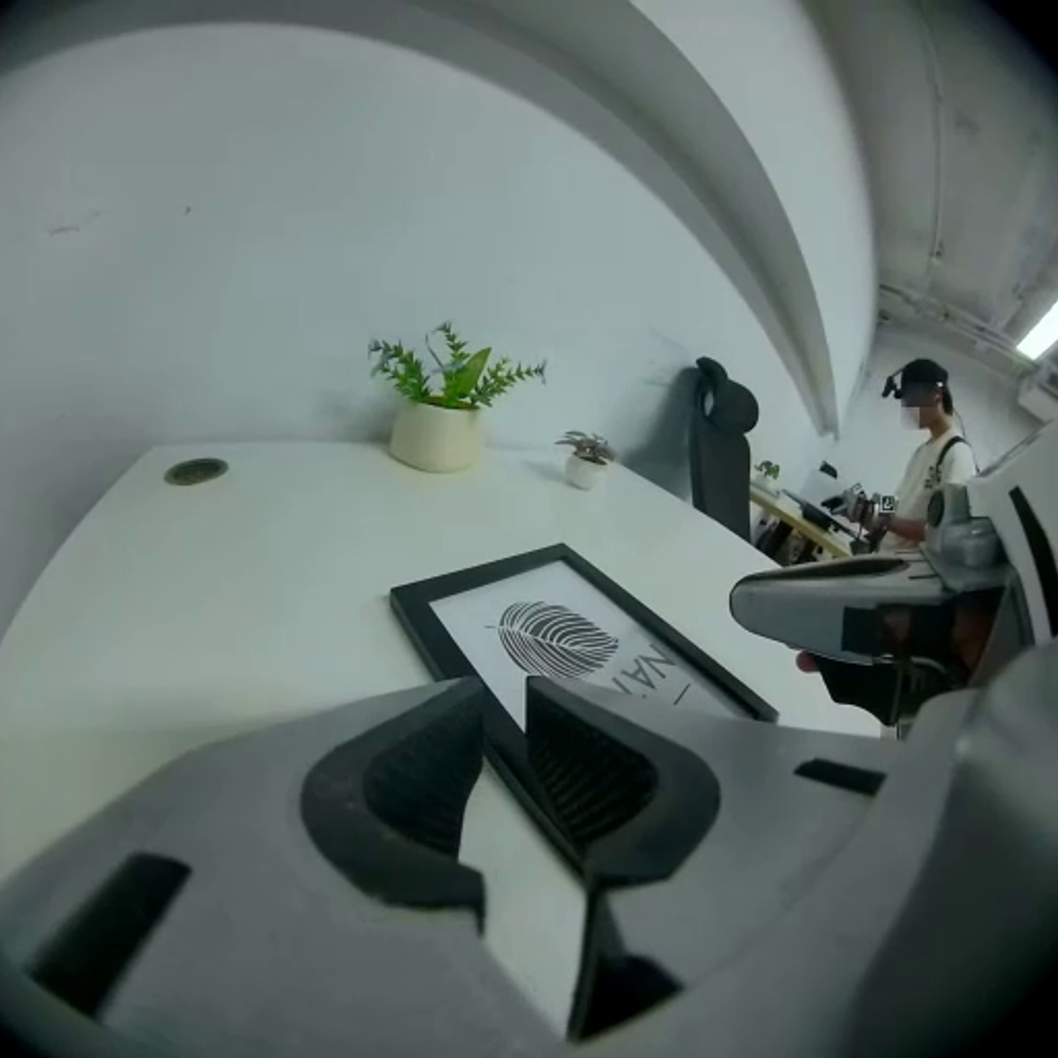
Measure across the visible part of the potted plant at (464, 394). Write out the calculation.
Real size ≈ 17.7 cm
Endpoints: (448, 322), (478, 457)
Apparent size = sqrt((478 - 448)^2 + (457 - 322)^2) = 138 px
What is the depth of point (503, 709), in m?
0.129
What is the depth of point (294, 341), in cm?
31.3
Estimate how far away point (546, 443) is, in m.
0.610
